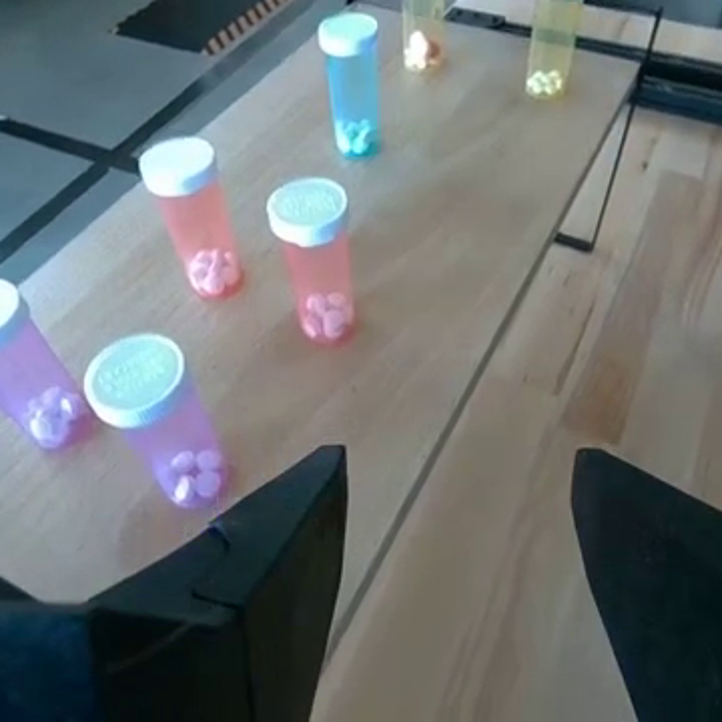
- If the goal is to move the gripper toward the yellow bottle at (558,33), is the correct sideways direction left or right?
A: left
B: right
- B
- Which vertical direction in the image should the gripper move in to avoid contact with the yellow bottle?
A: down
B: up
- A
